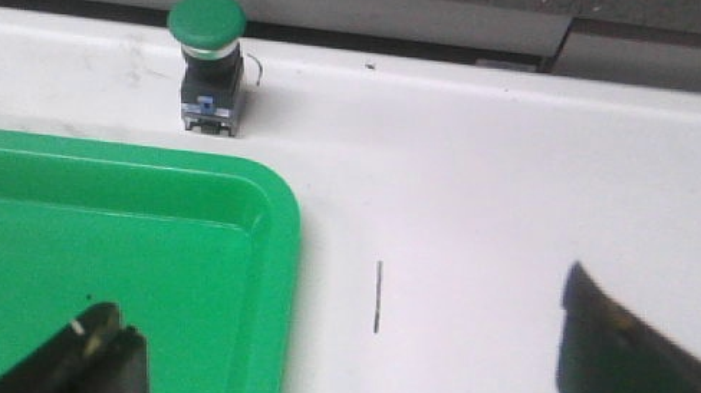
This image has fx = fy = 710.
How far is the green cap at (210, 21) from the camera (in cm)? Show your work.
True size ~ 3.8 cm
Edges: (168, 21), (246, 21)
Size in the image = 246 - 168 = 78 px
Depth = focal length * true size / size in the image = 710 * 3.8 / 78 = 34.6 cm
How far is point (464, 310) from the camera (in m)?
0.348
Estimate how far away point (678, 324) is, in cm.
35.2
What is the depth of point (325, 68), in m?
0.438
